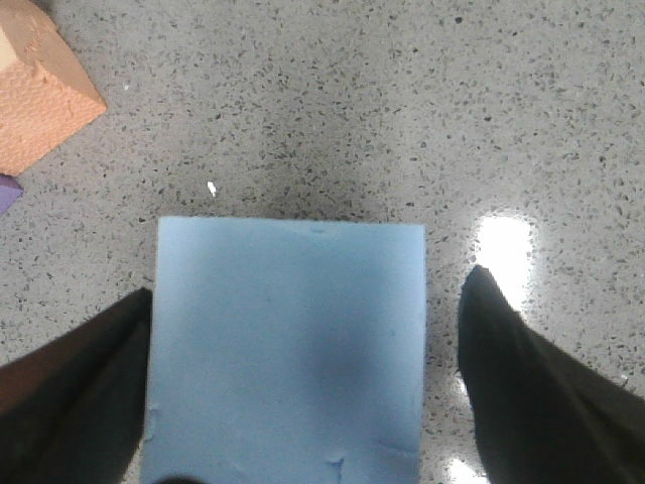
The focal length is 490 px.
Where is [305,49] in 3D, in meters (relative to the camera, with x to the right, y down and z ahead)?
(-0.008, -0.080, 0.234)

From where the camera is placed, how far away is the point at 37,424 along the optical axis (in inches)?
2.66

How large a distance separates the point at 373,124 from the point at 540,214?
0.268ft

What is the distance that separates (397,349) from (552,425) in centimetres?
3.0

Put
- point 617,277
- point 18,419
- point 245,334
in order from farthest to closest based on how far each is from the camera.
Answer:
point 617,277 > point 245,334 > point 18,419

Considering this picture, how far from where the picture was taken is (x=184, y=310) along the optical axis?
98 mm

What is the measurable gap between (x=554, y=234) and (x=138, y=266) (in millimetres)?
187

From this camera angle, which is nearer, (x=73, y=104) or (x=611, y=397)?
(x=611, y=397)

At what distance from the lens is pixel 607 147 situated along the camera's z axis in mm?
209

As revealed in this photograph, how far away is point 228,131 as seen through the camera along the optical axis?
235 mm

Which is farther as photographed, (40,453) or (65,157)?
(65,157)

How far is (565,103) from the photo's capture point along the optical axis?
0.701ft

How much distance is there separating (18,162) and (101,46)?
2.75 inches

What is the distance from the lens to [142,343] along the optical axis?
96 mm

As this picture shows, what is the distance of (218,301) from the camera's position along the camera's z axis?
0.098 m

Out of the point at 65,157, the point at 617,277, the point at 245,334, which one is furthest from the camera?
the point at 65,157

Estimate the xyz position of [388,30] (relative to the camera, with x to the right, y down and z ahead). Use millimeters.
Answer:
(30, -87, 229)

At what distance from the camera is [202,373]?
0.318 feet

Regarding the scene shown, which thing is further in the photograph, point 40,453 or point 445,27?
point 445,27

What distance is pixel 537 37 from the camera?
0.218m

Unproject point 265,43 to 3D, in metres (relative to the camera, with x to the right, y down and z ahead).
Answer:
(-0.028, -0.084, 0.237)

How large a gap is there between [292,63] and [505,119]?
0.100 meters

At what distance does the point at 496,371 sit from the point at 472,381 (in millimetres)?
10
